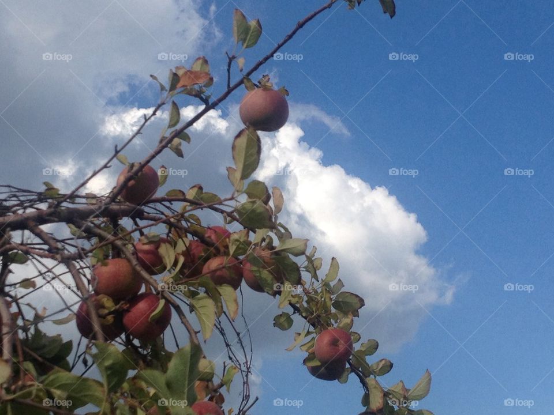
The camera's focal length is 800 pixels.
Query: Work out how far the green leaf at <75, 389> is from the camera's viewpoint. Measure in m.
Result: Approximately 0.938 m.
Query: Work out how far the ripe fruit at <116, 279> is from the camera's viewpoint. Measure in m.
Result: Approximately 1.144 m.
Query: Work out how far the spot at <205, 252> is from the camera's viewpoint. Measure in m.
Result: Approximately 1.262 m.
